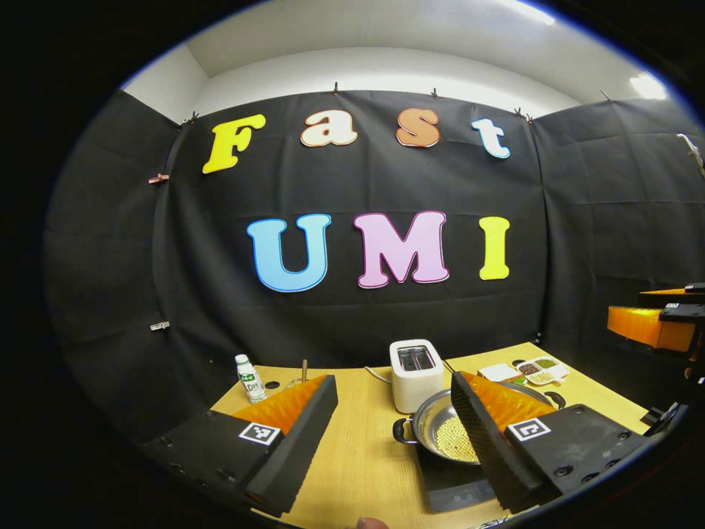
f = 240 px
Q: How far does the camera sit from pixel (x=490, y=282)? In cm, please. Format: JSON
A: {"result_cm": 89.8}
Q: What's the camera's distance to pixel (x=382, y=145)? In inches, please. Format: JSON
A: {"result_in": 34.6}
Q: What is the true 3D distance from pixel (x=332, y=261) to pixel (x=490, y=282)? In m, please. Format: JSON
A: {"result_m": 0.671}
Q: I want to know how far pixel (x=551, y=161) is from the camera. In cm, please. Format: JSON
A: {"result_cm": 80.8}
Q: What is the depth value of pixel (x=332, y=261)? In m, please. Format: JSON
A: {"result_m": 0.901}
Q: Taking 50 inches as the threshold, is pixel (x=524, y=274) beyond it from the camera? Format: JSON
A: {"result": false}
